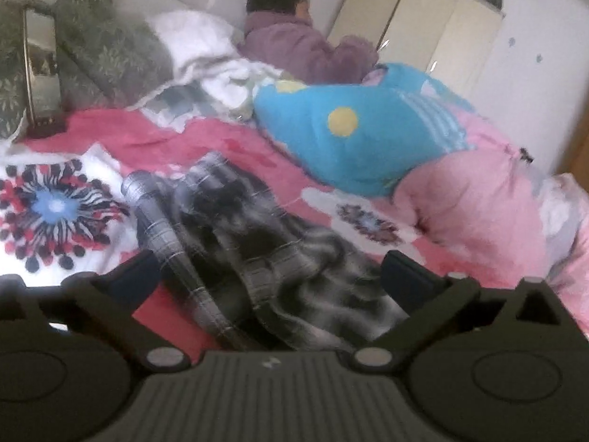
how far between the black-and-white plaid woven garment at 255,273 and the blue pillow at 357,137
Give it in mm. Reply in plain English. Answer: The actual distance between the black-and-white plaid woven garment at 255,273 and the blue pillow at 357,137 is close to 448 millimetres.
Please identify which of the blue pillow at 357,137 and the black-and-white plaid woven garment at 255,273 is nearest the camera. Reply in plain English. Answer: In the depth comparison of the blue pillow at 357,137 and the black-and-white plaid woven garment at 255,273, the closer one is the black-and-white plaid woven garment.
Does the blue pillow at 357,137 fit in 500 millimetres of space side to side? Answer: yes
